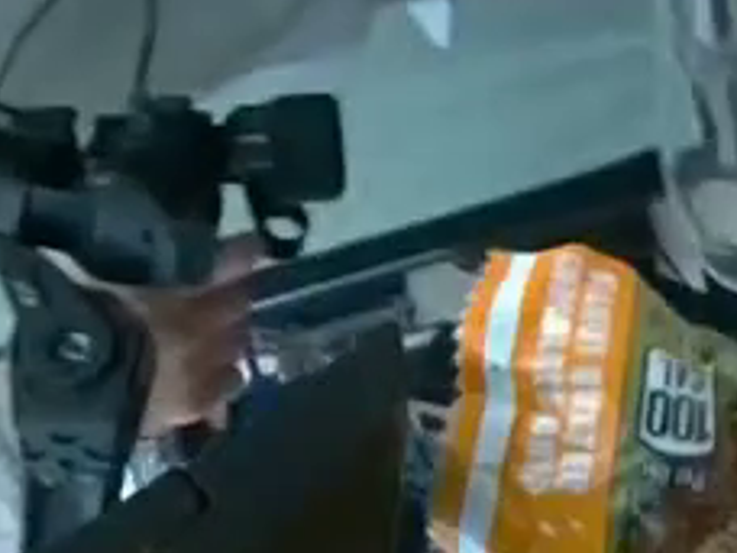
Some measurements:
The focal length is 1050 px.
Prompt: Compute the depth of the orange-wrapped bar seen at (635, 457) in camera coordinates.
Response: 94 millimeters

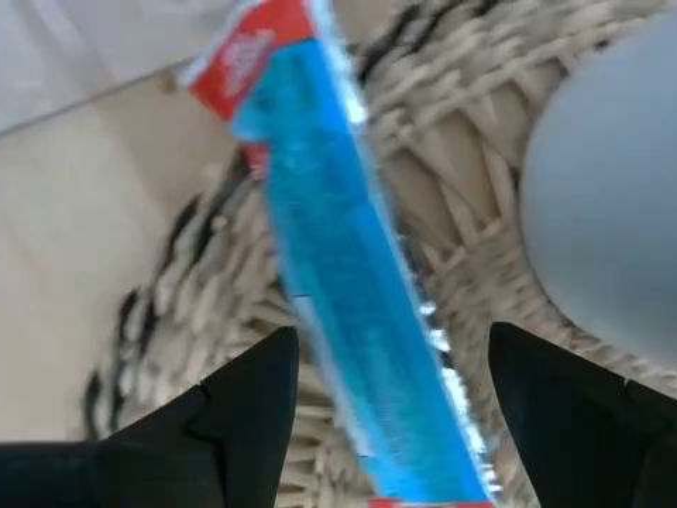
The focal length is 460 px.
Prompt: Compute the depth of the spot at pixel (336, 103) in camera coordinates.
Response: 84 millimeters

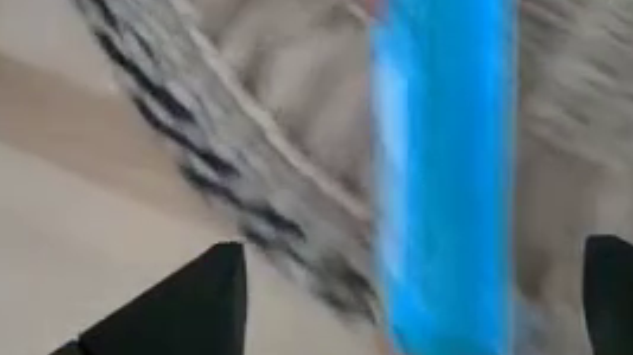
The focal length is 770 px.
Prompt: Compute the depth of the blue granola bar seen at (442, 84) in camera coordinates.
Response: 165 millimeters

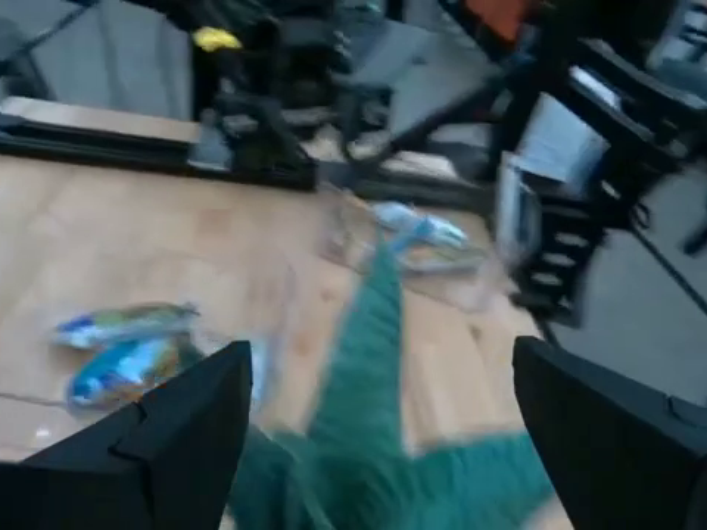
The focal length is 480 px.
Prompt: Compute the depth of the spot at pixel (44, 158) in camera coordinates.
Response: 631 millimeters

